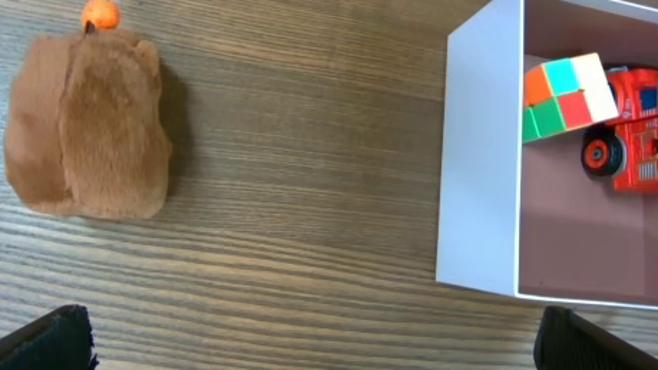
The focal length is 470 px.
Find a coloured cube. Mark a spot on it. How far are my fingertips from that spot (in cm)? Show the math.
Where the fingertips would meet: pixel (311, 329), depth: about 9.5 cm
Coloured cube: pixel (568, 99), depth: about 32.0 cm
Ahead = object depth - fingertip depth = 32.0 - 9.5 = 22.5 cm
Right of the fingertips: about 17.5 cm
Down from the fingertips: about -7.9 cm
Total distance = sqrt(ahead^2 + right^2 + down^2) = sqrt(22.5^2 + 17.5^2 + (-7.9)^2) = 29.6 cm
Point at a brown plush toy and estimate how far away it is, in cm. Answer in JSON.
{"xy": [88, 148], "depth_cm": 21.9}
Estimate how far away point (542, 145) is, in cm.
37.3
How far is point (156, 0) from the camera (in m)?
0.322
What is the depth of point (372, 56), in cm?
35.2
